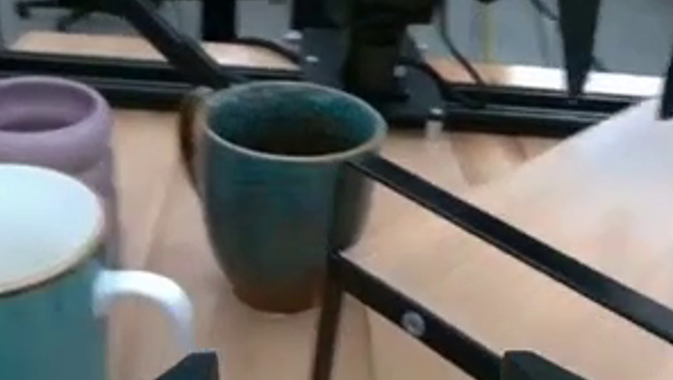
How far is the point at (296, 48) from where the picture was taken?
(a) 43.4 cm
(b) 80.2 cm
(c) 12.7 cm
(d) 23.5 cm
Answer: (b)
Could you estimate how far the point at (446, 183) is from the camera?
(a) 30.5 cm
(b) 59.7 cm
(c) 15.6 cm
Answer: (b)
The point at (258, 301) closer than the point at (142, 101)?
(a) No
(b) Yes
Answer: (b)
What's nearer the camera in this picture, the point at (539, 149) or the point at (312, 142)?
(a) the point at (312, 142)
(b) the point at (539, 149)
Answer: (a)
